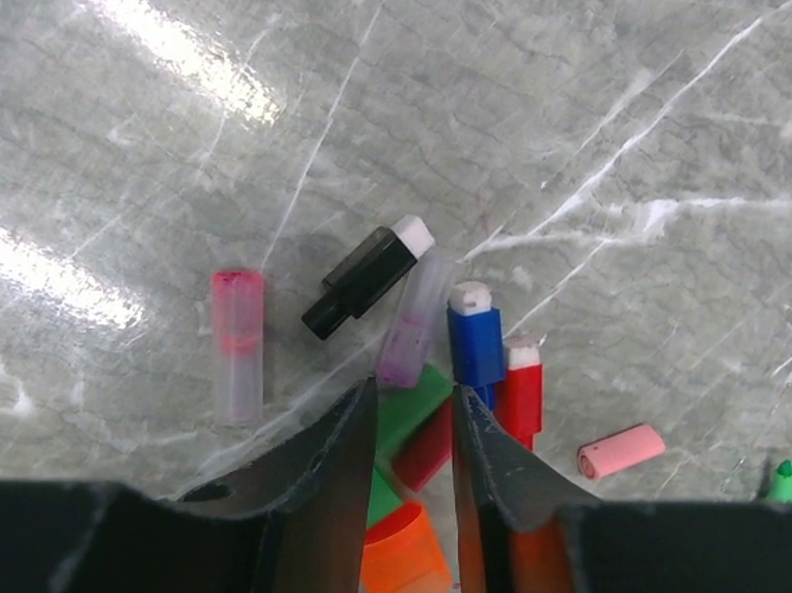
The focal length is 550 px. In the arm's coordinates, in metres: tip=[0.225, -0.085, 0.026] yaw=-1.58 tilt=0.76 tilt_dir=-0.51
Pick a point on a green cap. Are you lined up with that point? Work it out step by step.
Green cap: pixel (787, 483)
Spot straight below the gripper: (399, 382)
Gap right in the image ≈ 0.174 m
Gap up in the image ≈ -0.064 m
Image right, in the arm's axes = (cos(yaw), sin(yaw)) = (cos(-1.58), sin(-1.58)) = (-0.009, -1.000)
Image up, in the arm's axes = (-sin(yaw), cos(yaw)) = (1.000, -0.009)
Move = gap right × image right + gap up × image up = 0.174 × (-0.009, -1.000) + (-0.064) × (1.000, -0.009) = (-0.066, -0.173) m
Target = tip + move = (0.225, -0.085) + (-0.066, -0.173) = (0.159, -0.258) m
Distance to move = √((-0.066)² + (-0.173)²) = 0.185 m
Lined up (within 0.02 m)? 0.185 ≥ 0.02, so no
